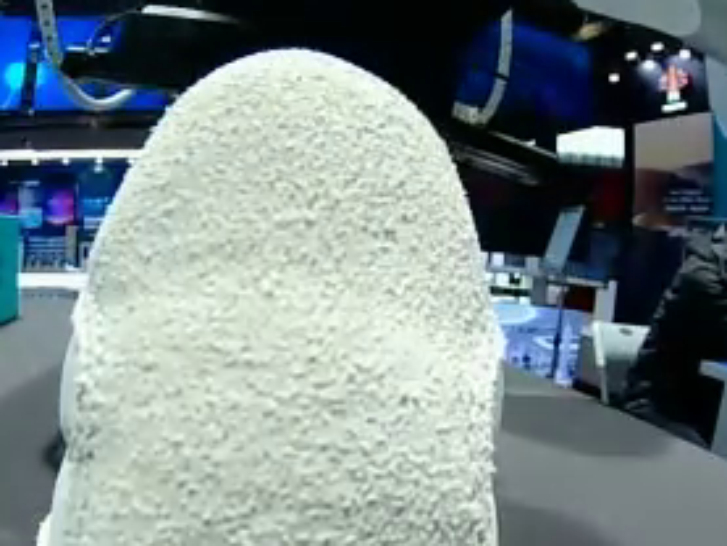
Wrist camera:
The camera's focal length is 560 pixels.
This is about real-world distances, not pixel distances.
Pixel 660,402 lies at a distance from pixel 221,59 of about 1.60 metres.
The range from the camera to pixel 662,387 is 1.39 metres.
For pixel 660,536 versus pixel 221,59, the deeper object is pixel 660,536.
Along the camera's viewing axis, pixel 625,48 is 4.55 metres out.
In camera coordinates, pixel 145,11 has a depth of 0.13 metres.
